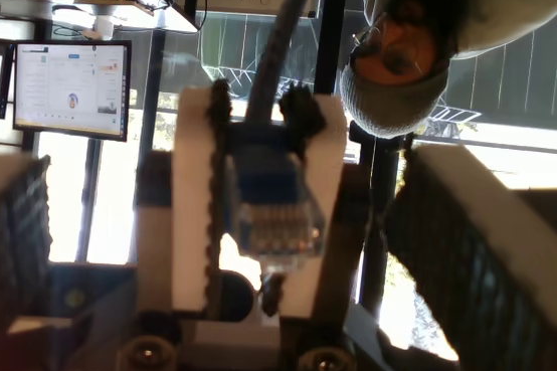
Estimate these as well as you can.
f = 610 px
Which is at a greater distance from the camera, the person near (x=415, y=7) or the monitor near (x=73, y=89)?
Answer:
The monitor is further away.
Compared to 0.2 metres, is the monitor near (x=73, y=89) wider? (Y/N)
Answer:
Y
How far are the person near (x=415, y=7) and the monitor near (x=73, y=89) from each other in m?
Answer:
Around 1.29 metres, point to point.
